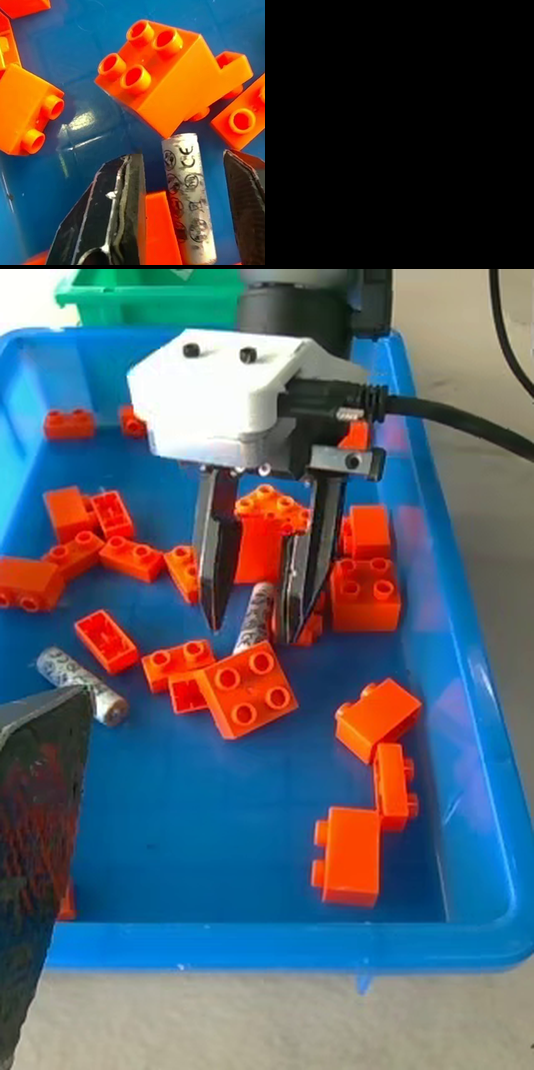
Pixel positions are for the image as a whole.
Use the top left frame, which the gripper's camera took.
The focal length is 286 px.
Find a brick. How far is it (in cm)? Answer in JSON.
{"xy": [161, 80], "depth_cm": 8.8}
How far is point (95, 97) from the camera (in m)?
0.119
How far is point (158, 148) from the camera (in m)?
0.114
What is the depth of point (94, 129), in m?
0.117
